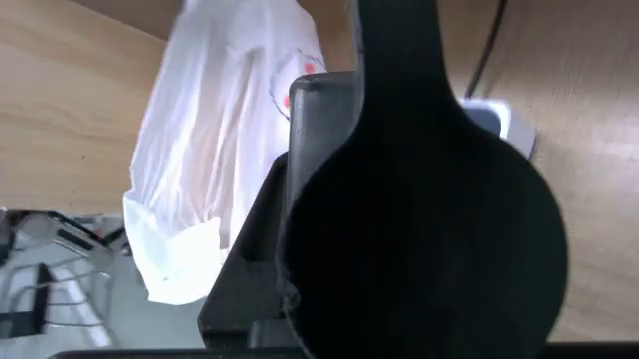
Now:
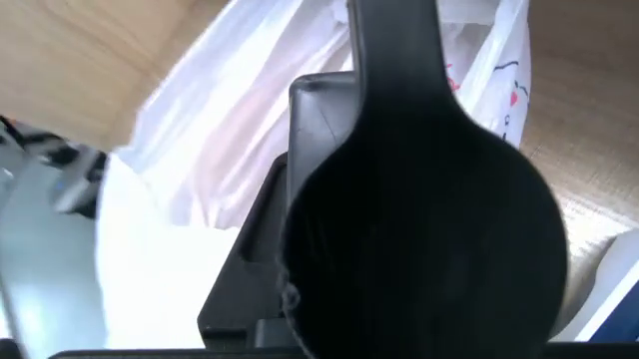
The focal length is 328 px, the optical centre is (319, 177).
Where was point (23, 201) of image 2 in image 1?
[123, 294]
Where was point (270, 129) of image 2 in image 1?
[218, 149]
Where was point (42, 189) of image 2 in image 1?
[133, 279]
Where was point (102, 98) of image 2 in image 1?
[128, 177]
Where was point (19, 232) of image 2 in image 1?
[128, 320]
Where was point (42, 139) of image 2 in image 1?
[117, 235]
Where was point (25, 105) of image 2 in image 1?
[83, 200]
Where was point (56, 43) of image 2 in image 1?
[87, 152]
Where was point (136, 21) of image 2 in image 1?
[130, 117]
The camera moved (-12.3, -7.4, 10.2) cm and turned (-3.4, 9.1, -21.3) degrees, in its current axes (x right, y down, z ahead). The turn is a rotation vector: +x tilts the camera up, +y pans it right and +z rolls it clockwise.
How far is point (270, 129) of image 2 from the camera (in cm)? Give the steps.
Match in image 1: (218, 149)
Lens distortion: small
Without the rotation = (218, 149) rotated by (3.4, -9.1, 21.3) degrees = (180, 80)
Shift in x = 180 - 270 = -90 px
Pixels from centre = 180 - 319 = -139 px
Depth = (focal length · move right - pixels from centre · move ahead) / shift = (328 · (-12.3) - (-139) · 10.2) / (-90) = (-4034.4 - (-1417.8)) / (-90) = -2616.6 / (-90) = 29.1 cm
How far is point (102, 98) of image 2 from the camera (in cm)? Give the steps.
Match in image 1: (128, 177)
Lens distortion: small
Without the rotation = (128, 177) rotated by (3.4, -9.1, 21.3) degrees = (69, 68)
Shift in x = 69 - 102 = -33 px
Pixels from centre = 69 - 319 = -250 px
Depth = (focal length · move right - pixels from centre · move ahead) / shift = (328 · (-12.3) - (-250) · 10.2) / (-33) = (-4034.4 - (-2550)) / (-33) = -1484.4 / (-33) = 45.0 cm
